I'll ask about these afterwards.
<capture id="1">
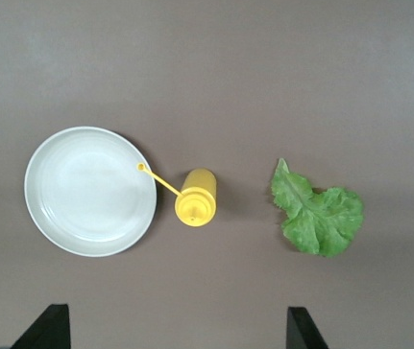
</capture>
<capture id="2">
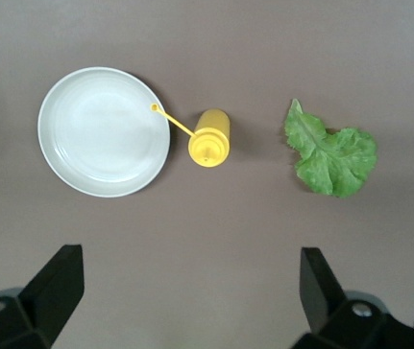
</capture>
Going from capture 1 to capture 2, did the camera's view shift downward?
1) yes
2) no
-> 1
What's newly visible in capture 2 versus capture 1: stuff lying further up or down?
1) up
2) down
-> 2
